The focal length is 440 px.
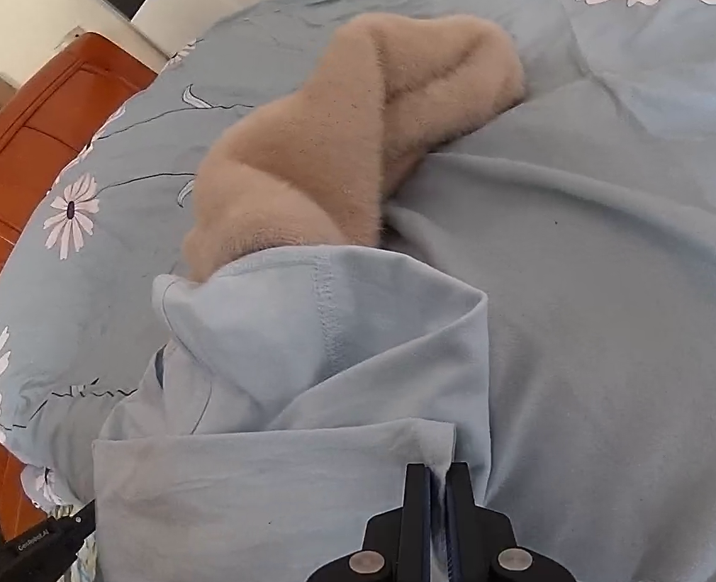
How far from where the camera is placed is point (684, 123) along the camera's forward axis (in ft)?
0.477

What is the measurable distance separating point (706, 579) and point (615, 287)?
0.329ft

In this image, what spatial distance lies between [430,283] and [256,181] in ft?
0.338

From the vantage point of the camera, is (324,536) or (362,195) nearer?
(324,536)

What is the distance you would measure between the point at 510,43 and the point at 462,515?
299 millimetres

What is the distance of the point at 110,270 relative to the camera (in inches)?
25.04

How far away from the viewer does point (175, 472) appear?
162mm

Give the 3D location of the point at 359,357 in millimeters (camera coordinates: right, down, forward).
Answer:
(1, 24, 158)

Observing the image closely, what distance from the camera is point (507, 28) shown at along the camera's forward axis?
1.157 feet

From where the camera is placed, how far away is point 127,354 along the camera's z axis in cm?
49.7

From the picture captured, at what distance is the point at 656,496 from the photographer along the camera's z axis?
3.57 inches

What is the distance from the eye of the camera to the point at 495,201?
200mm

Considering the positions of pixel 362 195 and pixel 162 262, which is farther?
pixel 162 262

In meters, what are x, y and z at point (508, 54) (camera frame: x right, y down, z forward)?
(0.094, -0.167, 0.257)

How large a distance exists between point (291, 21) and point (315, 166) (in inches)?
35.66

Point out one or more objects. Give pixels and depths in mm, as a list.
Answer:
- pale blue shirt (303, 444): 138 mm

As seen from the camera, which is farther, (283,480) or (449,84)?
(449,84)

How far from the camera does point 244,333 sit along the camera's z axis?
6.27 inches
